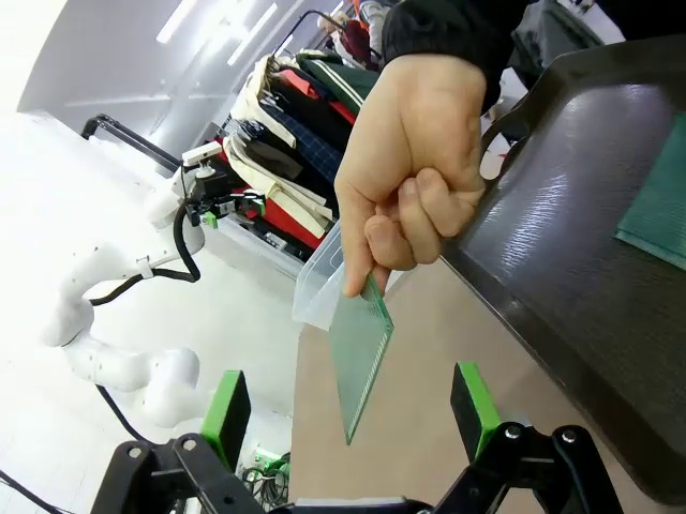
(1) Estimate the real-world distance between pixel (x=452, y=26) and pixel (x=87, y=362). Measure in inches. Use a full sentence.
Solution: Measured in 3D, the distance from pixel (x=452, y=26) to pixel (x=87, y=362) is 37.8 inches.
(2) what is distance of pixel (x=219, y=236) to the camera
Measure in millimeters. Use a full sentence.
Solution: The estimated depth of pixel (x=219, y=236) from the camera is 2016 millimeters.
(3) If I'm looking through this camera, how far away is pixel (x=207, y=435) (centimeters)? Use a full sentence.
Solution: The depth of pixel (x=207, y=435) is 10.1 centimeters.
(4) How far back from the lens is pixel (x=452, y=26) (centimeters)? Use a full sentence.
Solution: The estimated depth of pixel (x=452, y=26) from the camera is 19.9 centimeters.
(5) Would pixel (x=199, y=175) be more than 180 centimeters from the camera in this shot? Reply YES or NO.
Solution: NO
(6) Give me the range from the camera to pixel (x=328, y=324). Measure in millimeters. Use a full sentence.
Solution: From where the picture was taken, pixel (x=328, y=324) is about 683 millimeters away.
